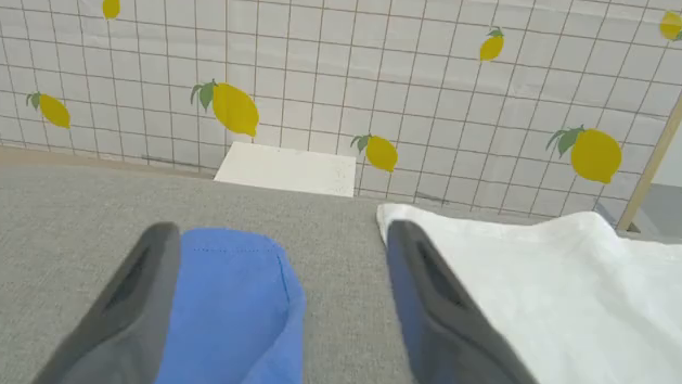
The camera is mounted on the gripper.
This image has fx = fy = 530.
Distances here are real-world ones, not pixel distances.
how far apart point (287,225) and point (28,117) -> 811 mm
Which one's nearer, point (464,47) or point (89,238)? -> point (89,238)
Point (98,255) and point (28,117): which of them is farther from the lens? -> point (28,117)
Find the depth of point (287,225). -> 380 mm
Check whether the distance from the camera to point (4,251) is below 500 mm. -> yes
Guess how far point (299,242) is from the lens. -> 359 mm
how far point (4,251) from point (98,255) -> 62 mm
